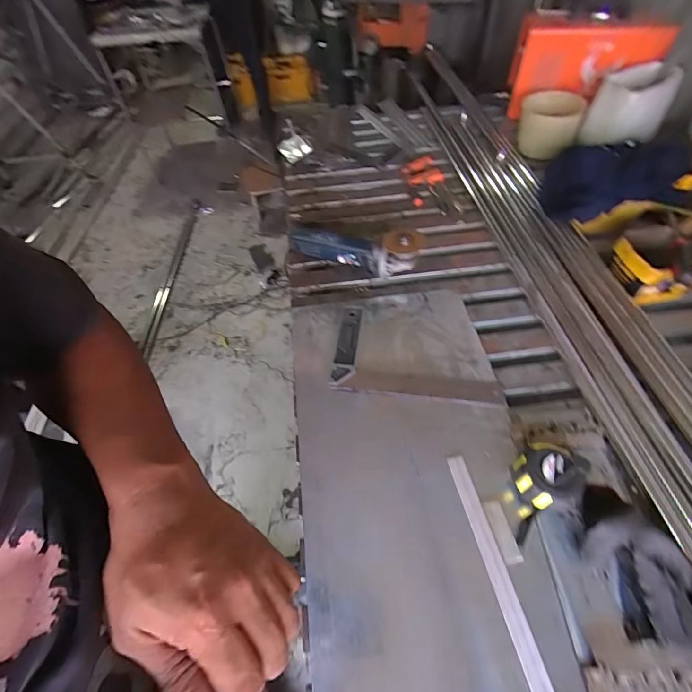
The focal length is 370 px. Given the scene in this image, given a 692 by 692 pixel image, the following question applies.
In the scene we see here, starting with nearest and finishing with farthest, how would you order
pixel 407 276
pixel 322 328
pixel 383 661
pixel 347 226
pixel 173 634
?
pixel 173 634 → pixel 383 661 → pixel 322 328 → pixel 407 276 → pixel 347 226

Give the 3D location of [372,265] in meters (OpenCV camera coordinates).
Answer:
(0.054, -0.166, 0.772)

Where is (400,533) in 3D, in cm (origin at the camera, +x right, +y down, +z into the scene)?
(7.5, 25.8, 51.1)

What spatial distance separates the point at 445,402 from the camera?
0.615 m

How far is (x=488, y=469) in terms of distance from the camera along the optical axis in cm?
55.7

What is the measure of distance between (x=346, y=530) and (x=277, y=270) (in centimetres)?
171.3

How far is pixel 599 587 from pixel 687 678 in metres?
0.100

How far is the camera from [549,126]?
3.170 ft

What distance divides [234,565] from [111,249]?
2513mm

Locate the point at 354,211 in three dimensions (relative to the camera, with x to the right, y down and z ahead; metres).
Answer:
(0.021, -0.341, 0.944)

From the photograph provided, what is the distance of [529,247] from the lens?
81.8cm

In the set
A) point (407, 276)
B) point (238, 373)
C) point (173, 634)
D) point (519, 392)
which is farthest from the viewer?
point (238, 373)

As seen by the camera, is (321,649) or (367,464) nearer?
(321,649)

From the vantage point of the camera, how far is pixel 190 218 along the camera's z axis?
244.6 cm

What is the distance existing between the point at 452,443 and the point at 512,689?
0.923 feet

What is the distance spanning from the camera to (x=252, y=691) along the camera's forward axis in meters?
0.214

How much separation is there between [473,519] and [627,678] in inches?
8.17

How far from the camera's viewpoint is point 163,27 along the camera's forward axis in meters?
1.919

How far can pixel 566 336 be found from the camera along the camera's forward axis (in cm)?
66.7

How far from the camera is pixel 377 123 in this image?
118.3 centimetres

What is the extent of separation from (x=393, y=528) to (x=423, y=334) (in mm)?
342

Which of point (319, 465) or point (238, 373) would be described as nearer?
point (319, 465)

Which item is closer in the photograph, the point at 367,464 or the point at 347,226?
the point at 367,464
